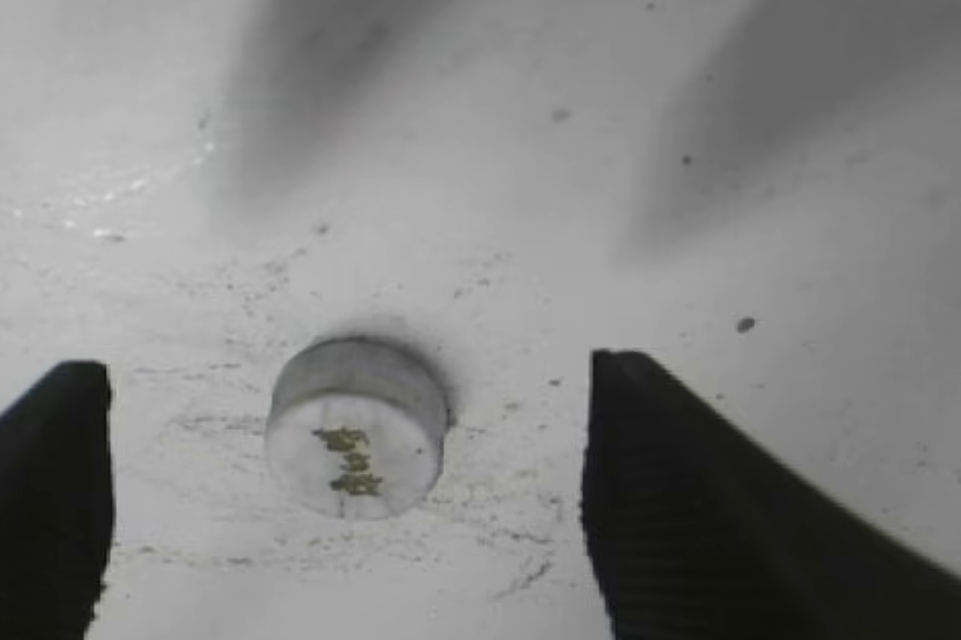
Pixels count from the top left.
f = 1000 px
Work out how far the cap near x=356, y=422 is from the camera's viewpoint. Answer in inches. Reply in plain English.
6.1 in, roughly.

